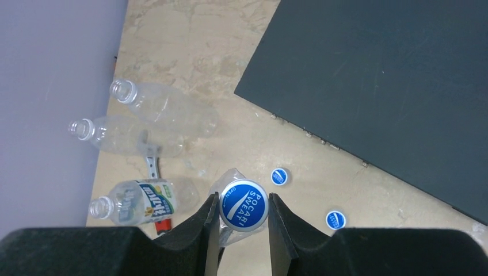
1. If the blue-and-white bottle cap at (243, 203) were knocked directly away from the labelled bottle at (165, 107), would it slide toward the right or left edge of the picture?
Right.
2. Reading across the image the way English is read, which one comes later, the labelled bottle at (165, 107) or the blue-and-white bottle cap at (243, 203)?
The blue-and-white bottle cap.
3. If the gripper always grabs whichever remaining object is closest to the camera, would it grab the labelled bottle at (165, 107) earlier than the blue-and-white bottle cap at (243, 203)?
No.
